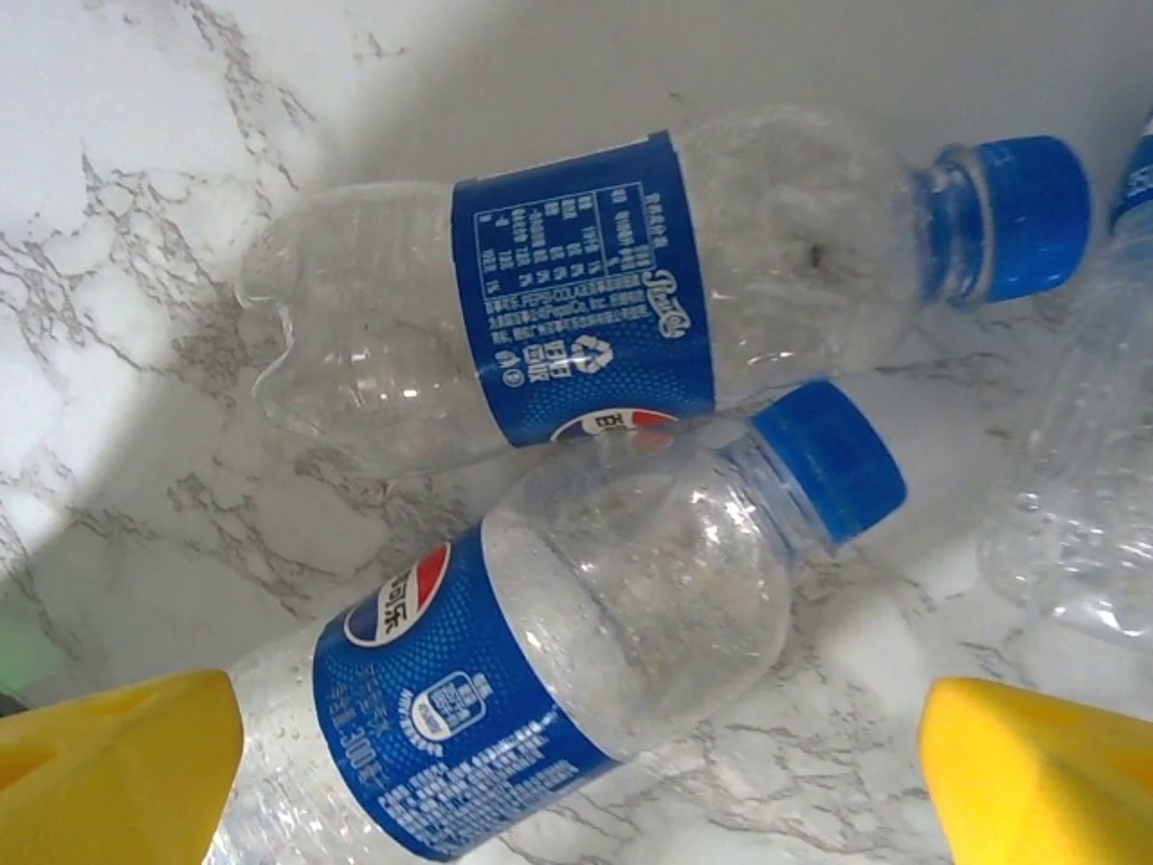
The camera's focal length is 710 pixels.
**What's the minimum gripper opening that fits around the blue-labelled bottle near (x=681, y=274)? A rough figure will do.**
50mm

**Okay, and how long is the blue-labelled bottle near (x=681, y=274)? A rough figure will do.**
150mm

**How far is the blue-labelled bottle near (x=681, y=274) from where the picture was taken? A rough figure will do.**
118mm

